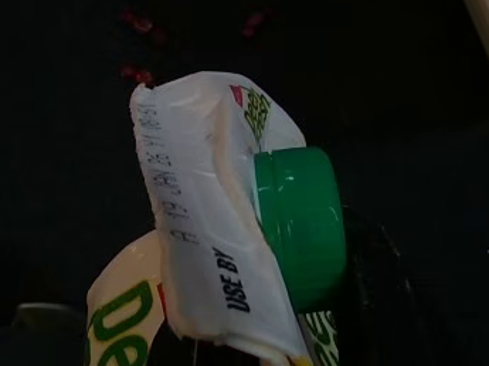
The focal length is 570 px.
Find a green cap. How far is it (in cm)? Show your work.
Location: (296, 179)
Endpoints: (291, 150), (315, 310)
Size in pixels = √((315 − 291)² + (310 − 150)²) = 162 px
True size ≈ 2.4 cm
Depth = focal length × true size ÷ size in pixels = 570 × 2.4 ÷ 162 = 8.4 cm
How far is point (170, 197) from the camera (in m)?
0.074
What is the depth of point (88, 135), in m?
0.661
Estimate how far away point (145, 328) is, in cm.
11.6
